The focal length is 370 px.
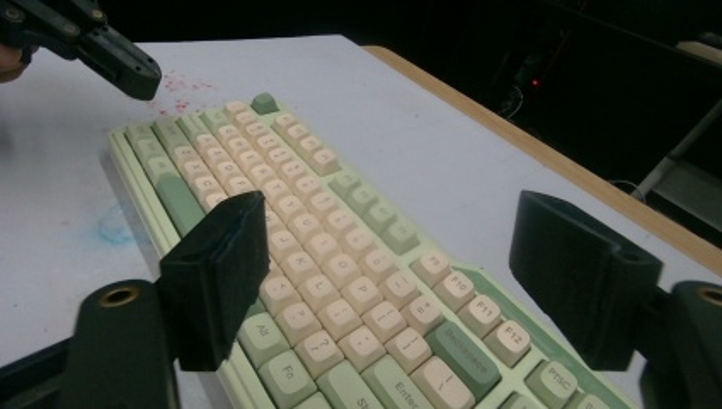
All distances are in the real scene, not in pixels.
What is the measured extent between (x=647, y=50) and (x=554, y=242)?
125.8 centimetres

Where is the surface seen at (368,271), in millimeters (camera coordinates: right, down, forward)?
(5, 37, 209)

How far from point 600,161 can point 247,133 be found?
1711mm

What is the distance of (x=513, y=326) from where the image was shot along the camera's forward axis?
0.622 feet

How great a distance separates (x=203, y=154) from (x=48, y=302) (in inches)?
4.94

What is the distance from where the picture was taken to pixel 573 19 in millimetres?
1172

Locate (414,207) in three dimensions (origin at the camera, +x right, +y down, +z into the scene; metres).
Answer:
(0.047, 0.001, 0.314)

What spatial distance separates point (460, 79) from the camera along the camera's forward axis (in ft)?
5.118

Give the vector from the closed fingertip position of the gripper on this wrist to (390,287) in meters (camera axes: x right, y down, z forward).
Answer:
(0.008, 0.036, 0.089)

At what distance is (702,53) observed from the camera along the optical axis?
944mm

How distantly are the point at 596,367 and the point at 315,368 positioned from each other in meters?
0.121

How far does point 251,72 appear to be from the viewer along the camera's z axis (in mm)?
444

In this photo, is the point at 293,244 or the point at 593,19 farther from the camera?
the point at 593,19

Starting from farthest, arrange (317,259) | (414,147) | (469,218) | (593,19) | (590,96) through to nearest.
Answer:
(590,96)
(593,19)
(414,147)
(469,218)
(317,259)

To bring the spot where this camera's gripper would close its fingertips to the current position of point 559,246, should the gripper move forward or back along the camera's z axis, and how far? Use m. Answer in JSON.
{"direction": "back", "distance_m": 0.028}

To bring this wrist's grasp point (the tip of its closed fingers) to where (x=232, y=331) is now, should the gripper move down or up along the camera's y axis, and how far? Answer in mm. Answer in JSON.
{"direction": "down", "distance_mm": 17}

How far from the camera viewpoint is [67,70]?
36.2cm

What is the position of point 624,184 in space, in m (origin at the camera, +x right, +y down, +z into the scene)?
(1.068, -0.083, 1.479)

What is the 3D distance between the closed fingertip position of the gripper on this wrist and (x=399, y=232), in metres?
0.119

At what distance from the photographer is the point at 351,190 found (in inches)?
10.08

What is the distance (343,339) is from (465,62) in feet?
5.098

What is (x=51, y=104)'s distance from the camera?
31.8cm

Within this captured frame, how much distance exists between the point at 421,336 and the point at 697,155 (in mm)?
1579

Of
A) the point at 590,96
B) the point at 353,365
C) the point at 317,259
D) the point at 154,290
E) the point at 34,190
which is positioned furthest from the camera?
the point at 590,96

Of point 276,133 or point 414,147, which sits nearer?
point 276,133

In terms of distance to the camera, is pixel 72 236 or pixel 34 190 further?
pixel 34 190

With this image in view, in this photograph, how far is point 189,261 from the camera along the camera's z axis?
66mm
